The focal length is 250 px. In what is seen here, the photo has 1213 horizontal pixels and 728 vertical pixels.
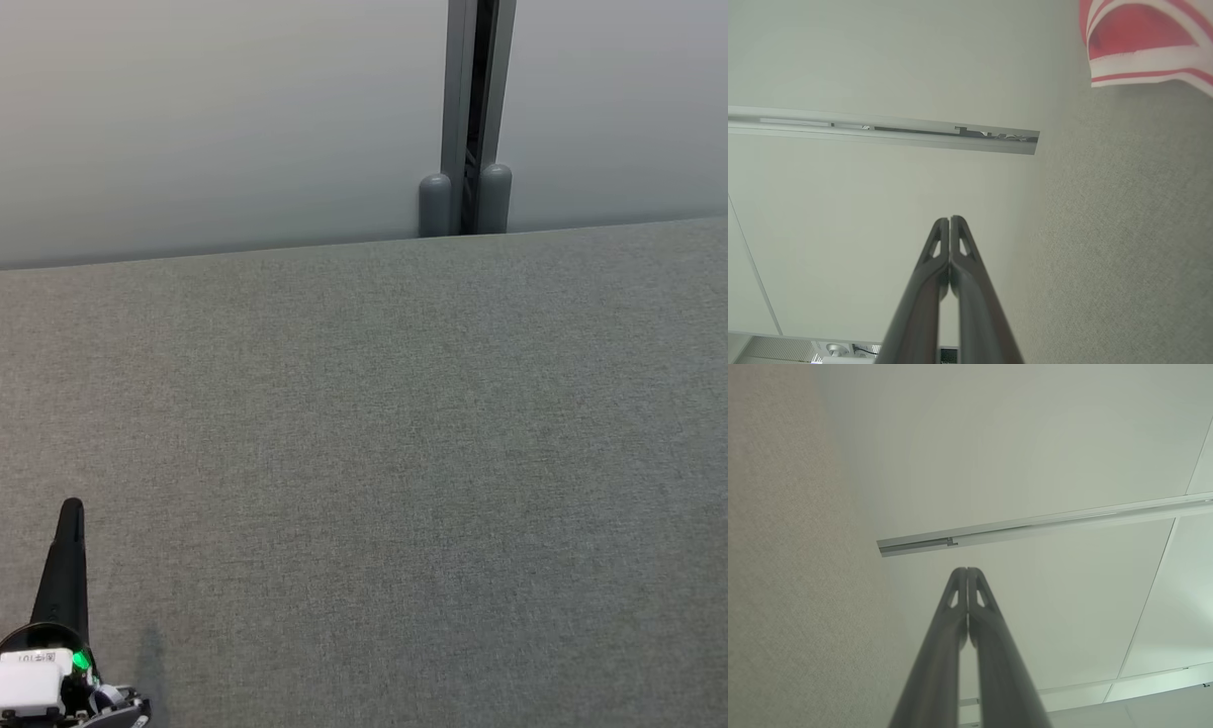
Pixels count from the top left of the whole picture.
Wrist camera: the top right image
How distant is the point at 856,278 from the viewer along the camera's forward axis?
936mm

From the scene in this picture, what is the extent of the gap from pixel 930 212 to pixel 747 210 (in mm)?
652

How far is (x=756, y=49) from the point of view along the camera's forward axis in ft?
1.980

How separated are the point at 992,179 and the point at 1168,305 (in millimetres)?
640

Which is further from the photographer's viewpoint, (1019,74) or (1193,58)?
(1019,74)

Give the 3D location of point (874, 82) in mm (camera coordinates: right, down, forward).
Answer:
(-262, -270, 673)

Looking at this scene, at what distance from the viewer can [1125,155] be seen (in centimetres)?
22.1

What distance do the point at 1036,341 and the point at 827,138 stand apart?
2.402ft

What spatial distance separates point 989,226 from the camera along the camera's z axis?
86.1cm

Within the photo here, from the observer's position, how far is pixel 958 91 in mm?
694

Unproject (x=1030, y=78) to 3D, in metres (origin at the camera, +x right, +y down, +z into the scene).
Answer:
(0.154, -0.270, 0.689)

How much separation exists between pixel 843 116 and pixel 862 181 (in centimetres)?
20.4

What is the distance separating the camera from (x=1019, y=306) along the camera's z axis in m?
0.414

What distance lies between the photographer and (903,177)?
0.780m

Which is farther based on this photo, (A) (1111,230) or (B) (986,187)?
(B) (986,187)

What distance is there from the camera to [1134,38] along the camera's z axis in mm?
185

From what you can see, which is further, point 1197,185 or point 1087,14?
point 1087,14
